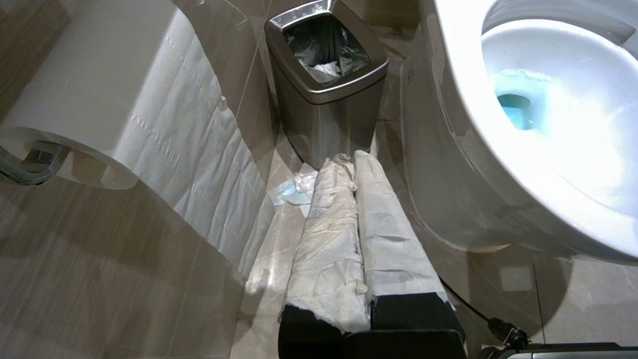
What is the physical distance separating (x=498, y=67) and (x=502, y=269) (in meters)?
0.410

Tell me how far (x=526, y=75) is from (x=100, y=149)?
0.681 m

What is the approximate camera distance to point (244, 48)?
1.867ft

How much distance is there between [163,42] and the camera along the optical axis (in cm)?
20.0

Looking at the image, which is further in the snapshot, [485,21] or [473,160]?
[485,21]

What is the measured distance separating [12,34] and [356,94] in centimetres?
49.1

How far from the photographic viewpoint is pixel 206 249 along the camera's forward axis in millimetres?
512

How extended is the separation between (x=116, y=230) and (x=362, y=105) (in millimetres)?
487

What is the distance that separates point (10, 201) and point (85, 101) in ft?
0.341

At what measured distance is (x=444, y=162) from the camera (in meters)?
0.527

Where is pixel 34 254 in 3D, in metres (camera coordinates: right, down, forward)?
(-0.196, 0.052, 0.229)

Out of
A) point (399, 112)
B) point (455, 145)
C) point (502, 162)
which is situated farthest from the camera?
point (399, 112)

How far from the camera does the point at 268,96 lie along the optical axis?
2.486 feet

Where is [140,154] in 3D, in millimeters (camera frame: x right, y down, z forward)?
(-96, -13, 180)

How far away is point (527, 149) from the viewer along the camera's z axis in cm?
37.3

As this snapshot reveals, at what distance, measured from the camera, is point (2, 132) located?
15.6 cm

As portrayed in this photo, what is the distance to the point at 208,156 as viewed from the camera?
0.260 meters

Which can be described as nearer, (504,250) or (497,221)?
(497,221)

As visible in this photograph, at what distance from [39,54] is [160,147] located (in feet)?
0.377

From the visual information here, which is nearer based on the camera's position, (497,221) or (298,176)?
(497,221)

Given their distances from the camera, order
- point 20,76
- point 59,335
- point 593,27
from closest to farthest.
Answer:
point 20,76 < point 59,335 < point 593,27

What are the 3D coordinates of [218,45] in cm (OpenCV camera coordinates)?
(-14.1, -18.8, 47.5)

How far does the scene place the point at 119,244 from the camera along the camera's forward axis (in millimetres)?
315
